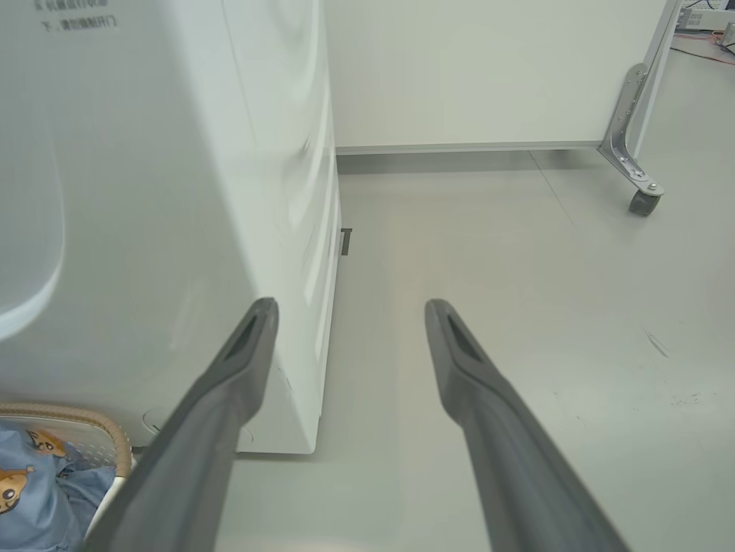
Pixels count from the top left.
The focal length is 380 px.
Which sits further from the lens, the washing machine located at (169, 192) or the point at (322, 134)?
The point at (322, 134)
Tell which is farther away: the basket located at (100, 429) or the point at (191, 221).
The basket located at (100, 429)
Less than 130 centimetres between the lens and the point at (377, 233)? Return a boolean.
True
